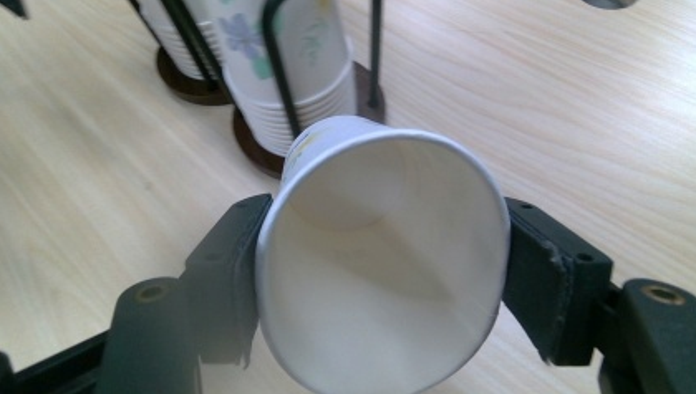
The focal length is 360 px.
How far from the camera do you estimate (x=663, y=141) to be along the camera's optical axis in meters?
0.229

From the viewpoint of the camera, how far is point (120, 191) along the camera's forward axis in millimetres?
246

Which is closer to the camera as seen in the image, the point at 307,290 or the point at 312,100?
the point at 307,290

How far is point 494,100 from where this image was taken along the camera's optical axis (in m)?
0.253

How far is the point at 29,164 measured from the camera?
262 mm

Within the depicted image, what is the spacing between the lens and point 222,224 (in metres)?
0.082

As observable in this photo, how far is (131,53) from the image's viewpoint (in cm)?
30.4

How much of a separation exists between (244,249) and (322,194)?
0.268ft

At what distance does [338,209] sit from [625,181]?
7.29 inches

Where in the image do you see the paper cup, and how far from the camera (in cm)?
(381,264), 13.2 cm

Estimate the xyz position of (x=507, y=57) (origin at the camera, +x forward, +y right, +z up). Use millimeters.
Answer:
(269, 120, 105)

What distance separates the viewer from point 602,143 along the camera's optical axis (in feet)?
0.760

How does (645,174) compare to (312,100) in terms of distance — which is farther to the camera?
(645,174)

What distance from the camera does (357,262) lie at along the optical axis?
0.442 feet

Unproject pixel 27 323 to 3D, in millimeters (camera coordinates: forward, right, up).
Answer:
(211, -189, -75)

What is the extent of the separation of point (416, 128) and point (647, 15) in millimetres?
209

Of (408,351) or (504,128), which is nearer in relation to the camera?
(408,351)

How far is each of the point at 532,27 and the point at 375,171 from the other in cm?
22.3
